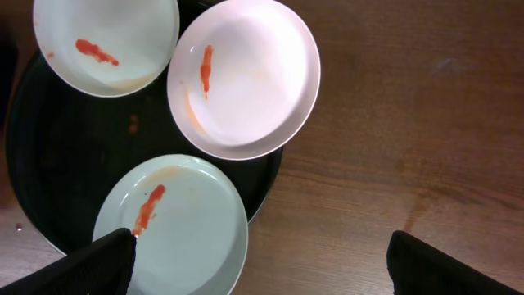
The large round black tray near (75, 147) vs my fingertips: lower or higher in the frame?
higher
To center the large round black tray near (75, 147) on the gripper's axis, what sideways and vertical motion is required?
25.0 centimetres left; 7.8 centimetres down
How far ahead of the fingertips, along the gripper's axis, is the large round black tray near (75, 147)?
~25.0 centimetres
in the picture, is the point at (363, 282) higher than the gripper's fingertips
no
